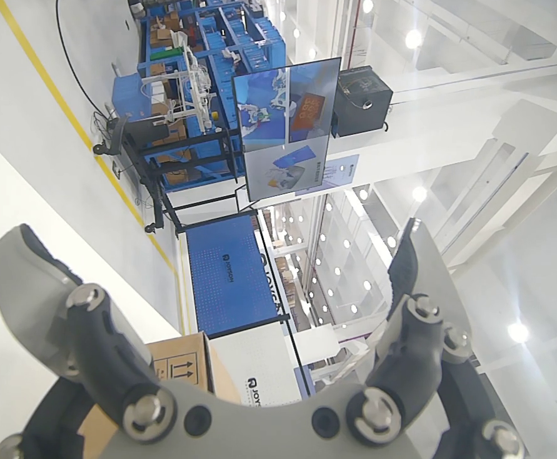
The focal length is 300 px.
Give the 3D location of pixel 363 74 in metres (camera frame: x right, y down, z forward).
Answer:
(1.043, -1.891, 3.561)

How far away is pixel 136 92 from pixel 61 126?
4.097ft

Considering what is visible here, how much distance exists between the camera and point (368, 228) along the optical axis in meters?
5.928

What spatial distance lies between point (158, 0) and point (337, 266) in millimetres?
5711

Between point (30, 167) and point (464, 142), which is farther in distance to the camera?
point (464, 142)

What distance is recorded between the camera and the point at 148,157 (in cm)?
274.6

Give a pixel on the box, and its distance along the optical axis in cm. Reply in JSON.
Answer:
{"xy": [180, 364], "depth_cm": 32.3}

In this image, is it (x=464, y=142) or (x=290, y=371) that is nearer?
(x=290, y=371)

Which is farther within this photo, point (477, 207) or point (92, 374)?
point (477, 207)

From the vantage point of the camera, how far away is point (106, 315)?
76mm

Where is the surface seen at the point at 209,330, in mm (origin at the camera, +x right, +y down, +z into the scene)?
(-744, 1076, 3231)

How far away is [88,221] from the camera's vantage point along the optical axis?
5.499ft

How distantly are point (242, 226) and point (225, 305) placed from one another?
1054mm

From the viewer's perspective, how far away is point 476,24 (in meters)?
3.966

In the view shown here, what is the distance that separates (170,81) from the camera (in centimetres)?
306.8

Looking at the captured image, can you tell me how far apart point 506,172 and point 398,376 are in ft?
18.085

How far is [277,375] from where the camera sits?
2968mm

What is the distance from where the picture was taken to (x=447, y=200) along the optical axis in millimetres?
5102
